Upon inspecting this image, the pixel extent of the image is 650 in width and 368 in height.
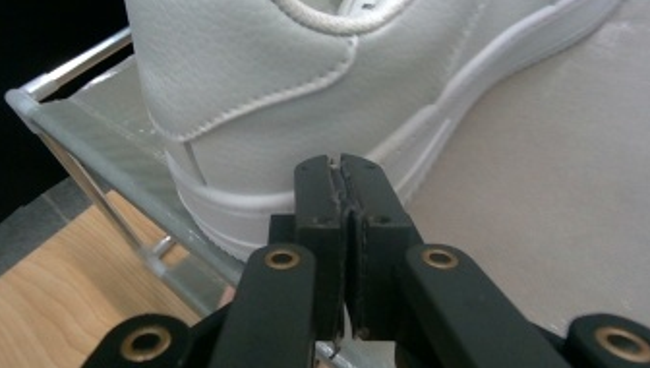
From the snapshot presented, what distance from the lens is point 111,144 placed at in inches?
7.62

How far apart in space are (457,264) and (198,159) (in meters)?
0.059

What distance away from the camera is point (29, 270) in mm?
389

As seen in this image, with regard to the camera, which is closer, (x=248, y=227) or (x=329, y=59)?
(x=329, y=59)

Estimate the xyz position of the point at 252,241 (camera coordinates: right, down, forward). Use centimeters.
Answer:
(-2.0, 1.5, 11.3)

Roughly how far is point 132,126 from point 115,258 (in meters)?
0.227

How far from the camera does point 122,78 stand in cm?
23.8

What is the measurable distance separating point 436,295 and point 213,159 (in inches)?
2.19

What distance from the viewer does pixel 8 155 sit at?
968 mm

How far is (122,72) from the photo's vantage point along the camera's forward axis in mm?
242

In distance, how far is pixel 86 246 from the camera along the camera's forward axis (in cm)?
39.8

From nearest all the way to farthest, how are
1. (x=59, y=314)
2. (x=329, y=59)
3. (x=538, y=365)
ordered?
(x=538, y=365) < (x=329, y=59) < (x=59, y=314)

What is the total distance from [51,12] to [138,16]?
1063mm

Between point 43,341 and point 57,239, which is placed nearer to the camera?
point 43,341

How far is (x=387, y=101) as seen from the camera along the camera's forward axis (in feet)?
0.329

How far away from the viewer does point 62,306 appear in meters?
0.358

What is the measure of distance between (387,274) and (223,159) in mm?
43

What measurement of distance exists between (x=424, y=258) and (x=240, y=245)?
0.196 feet

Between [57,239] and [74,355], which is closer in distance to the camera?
[74,355]

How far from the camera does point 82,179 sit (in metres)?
0.285

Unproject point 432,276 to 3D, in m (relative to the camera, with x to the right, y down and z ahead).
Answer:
(0.016, 0.014, 0.067)

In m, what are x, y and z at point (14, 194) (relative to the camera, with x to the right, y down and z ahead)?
(-0.794, 0.028, 1.023)

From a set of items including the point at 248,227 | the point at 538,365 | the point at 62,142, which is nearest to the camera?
the point at 538,365
